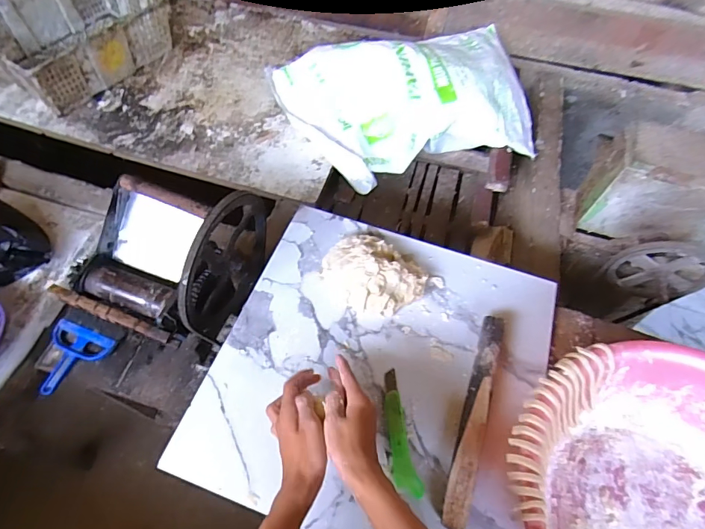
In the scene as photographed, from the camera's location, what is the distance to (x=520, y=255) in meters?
1.16

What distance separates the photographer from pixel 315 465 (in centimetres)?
47.5

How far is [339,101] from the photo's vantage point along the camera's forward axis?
1153 millimetres

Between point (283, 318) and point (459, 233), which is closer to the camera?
point (283, 318)

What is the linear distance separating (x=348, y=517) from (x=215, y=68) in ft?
4.41

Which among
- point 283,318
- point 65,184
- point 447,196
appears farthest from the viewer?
point 447,196

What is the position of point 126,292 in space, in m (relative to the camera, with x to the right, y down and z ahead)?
(-0.375, 0.047, 0.704)

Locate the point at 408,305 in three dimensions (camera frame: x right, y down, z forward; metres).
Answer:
(0.095, 0.070, 0.724)

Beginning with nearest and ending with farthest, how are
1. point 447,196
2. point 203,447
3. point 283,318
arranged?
point 203,447, point 283,318, point 447,196

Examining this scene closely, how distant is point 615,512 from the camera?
0.58 m

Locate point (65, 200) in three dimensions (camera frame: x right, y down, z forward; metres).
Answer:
(-0.751, -0.167, 1.109)

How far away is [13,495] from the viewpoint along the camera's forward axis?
1.31m

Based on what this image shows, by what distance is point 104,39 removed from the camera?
3.917ft

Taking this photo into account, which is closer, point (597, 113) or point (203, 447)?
point (203, 447)

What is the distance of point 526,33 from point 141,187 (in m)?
1.40

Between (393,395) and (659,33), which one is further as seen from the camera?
(659,33)

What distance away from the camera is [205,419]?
0.62 m

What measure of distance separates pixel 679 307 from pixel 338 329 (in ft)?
5.40

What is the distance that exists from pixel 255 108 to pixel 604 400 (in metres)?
1.15

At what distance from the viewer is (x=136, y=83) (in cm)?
131.1

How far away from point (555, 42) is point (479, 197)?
0.69 meters

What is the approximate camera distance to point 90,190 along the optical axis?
113.9 cm

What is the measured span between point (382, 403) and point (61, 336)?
2.340ft
